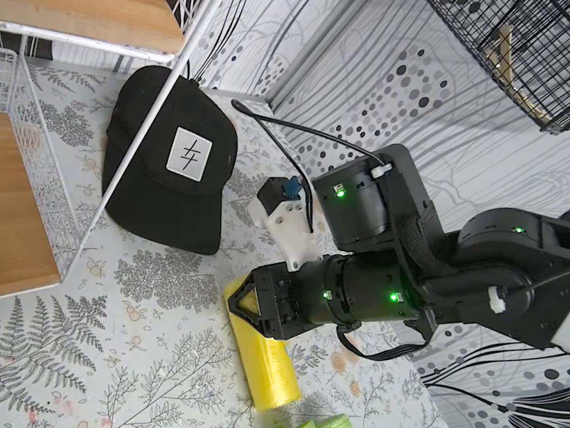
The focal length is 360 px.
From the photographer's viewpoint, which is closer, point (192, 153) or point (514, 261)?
point (514, 261)

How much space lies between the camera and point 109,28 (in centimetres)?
14.8

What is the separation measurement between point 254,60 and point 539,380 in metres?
0.68

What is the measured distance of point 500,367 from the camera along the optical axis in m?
0.66

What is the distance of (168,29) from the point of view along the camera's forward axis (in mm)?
172

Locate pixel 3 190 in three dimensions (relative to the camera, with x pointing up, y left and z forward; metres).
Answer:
(0.022, 0.265, 0.301)

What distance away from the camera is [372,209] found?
11.39 inches

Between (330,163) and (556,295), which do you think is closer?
(556,295)

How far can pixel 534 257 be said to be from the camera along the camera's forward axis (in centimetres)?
24.9

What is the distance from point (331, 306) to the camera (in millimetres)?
327

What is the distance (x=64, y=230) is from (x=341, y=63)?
60.0 centimetres

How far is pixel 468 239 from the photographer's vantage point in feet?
0.89

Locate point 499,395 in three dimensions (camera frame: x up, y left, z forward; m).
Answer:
(-0.281, -0.339, 0.663)

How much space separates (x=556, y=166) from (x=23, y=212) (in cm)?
68.2

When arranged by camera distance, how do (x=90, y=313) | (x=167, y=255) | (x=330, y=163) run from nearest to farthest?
(x=90, y=313), (x=167, y=255), (x=330, y=163)

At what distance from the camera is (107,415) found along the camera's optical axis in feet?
0.93

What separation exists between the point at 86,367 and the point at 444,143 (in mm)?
620

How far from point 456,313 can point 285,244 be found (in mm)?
156

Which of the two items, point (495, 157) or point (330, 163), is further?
point (330, 163)

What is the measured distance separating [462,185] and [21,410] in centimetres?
66.9

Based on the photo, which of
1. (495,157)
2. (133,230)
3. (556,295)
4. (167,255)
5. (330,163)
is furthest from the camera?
(330,163)

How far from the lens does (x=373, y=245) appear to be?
0.968 ft

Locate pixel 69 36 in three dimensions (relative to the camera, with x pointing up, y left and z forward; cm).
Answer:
(6.7, 8.6, 13.7)
